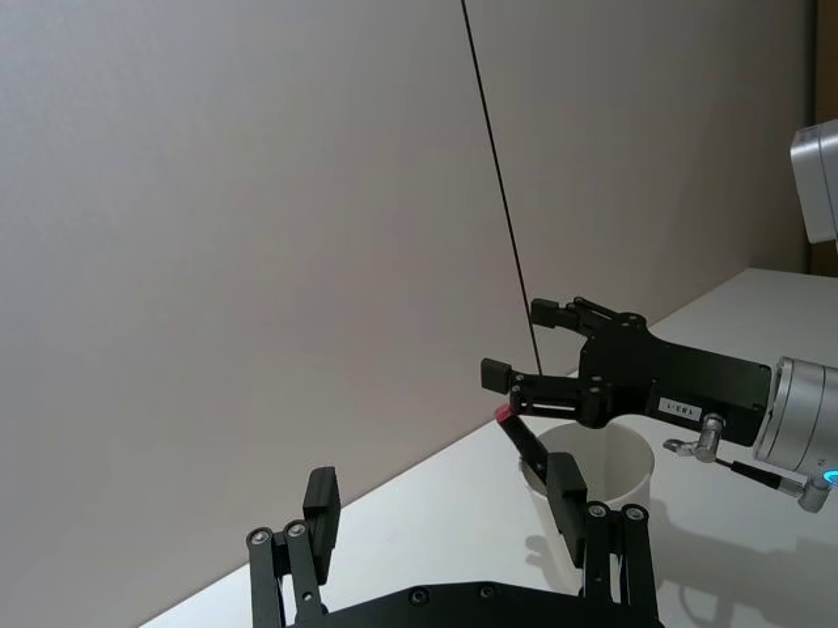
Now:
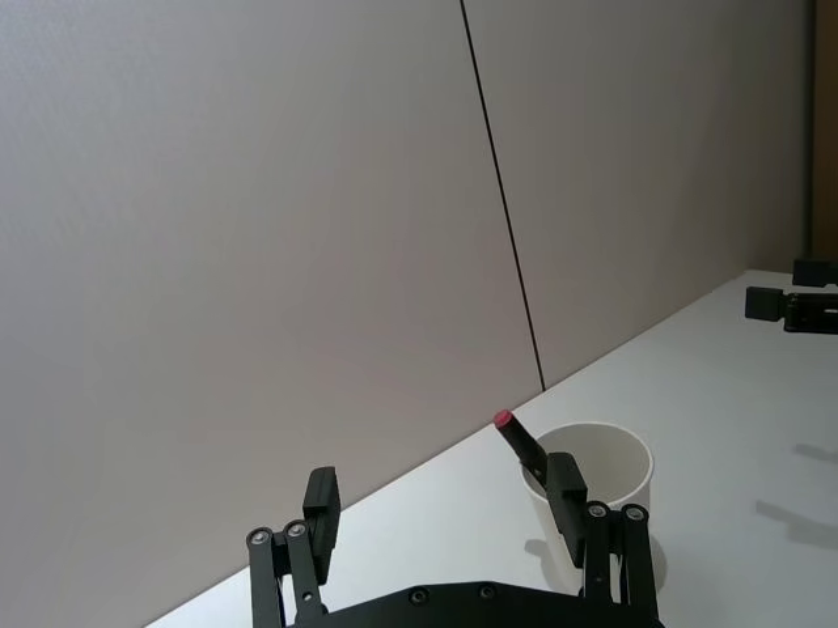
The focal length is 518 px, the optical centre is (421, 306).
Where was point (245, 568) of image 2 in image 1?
[243, 567]
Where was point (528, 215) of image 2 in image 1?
[528, 211]
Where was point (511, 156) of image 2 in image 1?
[510, 151]
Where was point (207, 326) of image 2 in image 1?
[204, 323]
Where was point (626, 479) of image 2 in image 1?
[627, 476]
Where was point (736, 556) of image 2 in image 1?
[738, 554]
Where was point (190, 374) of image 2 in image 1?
[187, 372]
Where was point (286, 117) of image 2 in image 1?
[283, 111]
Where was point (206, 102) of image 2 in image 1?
[202, 97]
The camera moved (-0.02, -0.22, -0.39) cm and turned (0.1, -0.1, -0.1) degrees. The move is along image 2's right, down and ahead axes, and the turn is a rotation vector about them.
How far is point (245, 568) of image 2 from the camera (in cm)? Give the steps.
Match in image 1: (243, 567)
Lens distortion: small
Without the rotation = (243, 567) rotated by (-0.1, 0.1, 0.1) degrees = (243, 568)
Disparity in x = 243 - 245 = -2 px, too small to triangulate
Depth ≈ 49.5 cm
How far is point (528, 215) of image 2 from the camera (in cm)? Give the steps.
Match in image 1: (528, 211)
Lens distortion: small
Without the rotation = (528, 211) rotated by (-0.1, 0.1, 0.1) degrees = (529, 212)
Disparity in y = 212 - 215 = -3 px, too small to triangulate
Depth ≈ 58.6 cm
